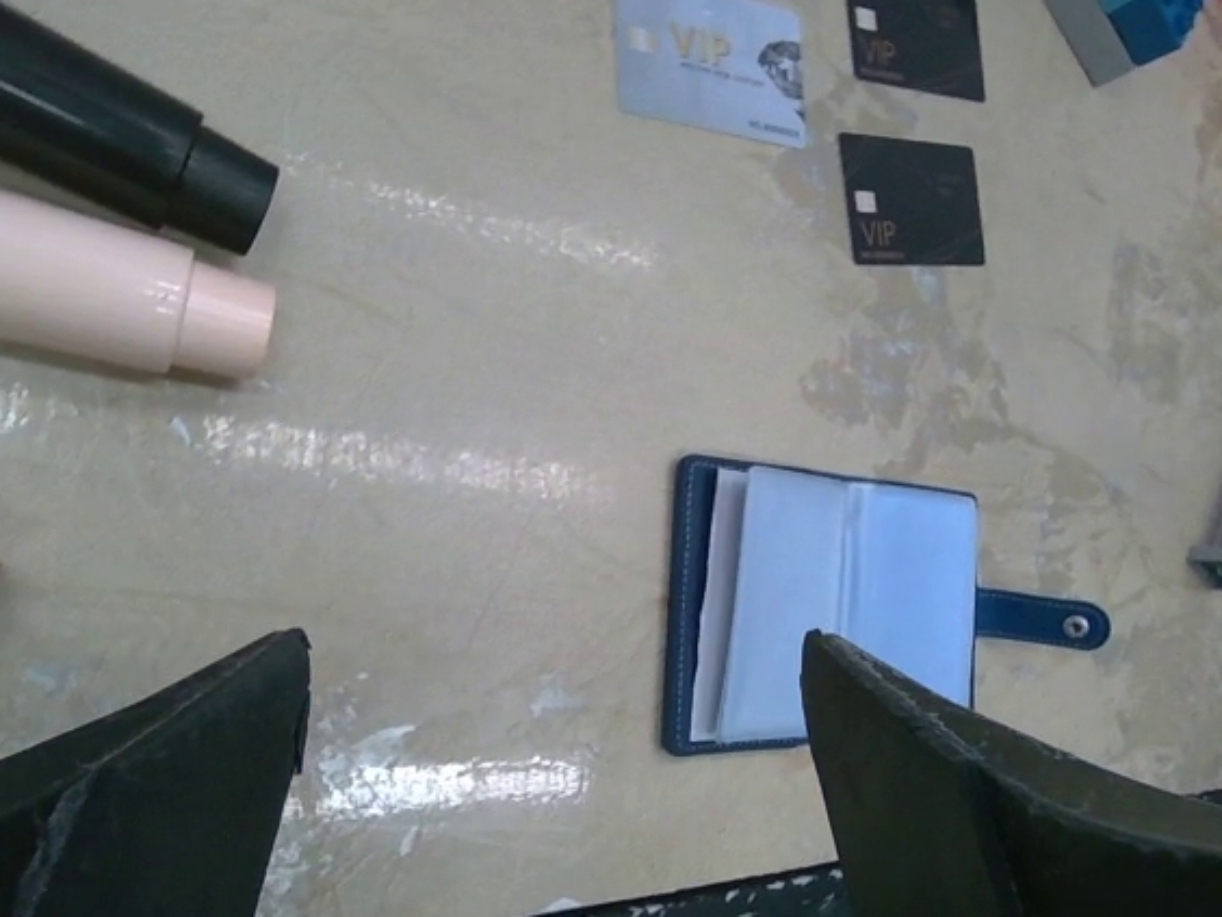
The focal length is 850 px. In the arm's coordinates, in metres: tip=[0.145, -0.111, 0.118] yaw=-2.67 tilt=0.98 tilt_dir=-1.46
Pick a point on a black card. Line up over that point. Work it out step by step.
Black card: pixel (911, 189)
Going straight down, the gripper lands at: (387, 611)
Offset right in the picture ≈ 0.220 m
Offset up in the picture ≈ 0.172 m
Picture right, in the arm's axes = (cos(yaw), sin(yaw)) = (cos(-2.67), sin(-2.67)) = (-0.891, -0.454)
Picture up, in the arm's axes = (-sin(yaw), cos(yaw)) = (0.454, -0.891)
Move = offset right * picture right + offset up * picture up = 0.220 * (-0.891, -0.454) + 0.172 * (0.454, -0.891) = (-0.118, -0.253) m
New position = tip + move = (0.145, -0.111) + (-0.118, -0.253) = (0.027, -0.364) m
Distance to move = sqrt((-0.118)^2 + (-0.253)^2) = 0.279 m
Already lined up (within 0.02 m)? 0.279 >= 0.02, so no
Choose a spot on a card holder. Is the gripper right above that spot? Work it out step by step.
Card holder: pixel (1006, 614)
Going straight down, the gripper lands at: (387, 611)
Offset right in the picture ≈ 0.266 m
Offset up in the picture ≈ -0.010 m
Picture right, in the arm's axes = (cos(yaw), sin(yaw)) = (cos(-2.67), sin(-2.67)) = (-0.891, -0.454)
Picture up, in the arm's axes = (-sin(yaw), cos(yaw)) = (0.454, -0.891)
Move = offset right * picture right + offset up * picture up = 0.266 * (-0.891, -0.454) + (-0.010) * (0.454, -0.891) = (-0.242, -0.112) m
New position = tip + move = (0.145, -0.111) + (-0.242, -0.112) = (-0.097, -0.223) m
Distance to move = sqrt((-0.242)^2 + (-0.112)^2) = 0.267 m
Lined up (within 0.02 m)? 0.267 >= 0.02, so no
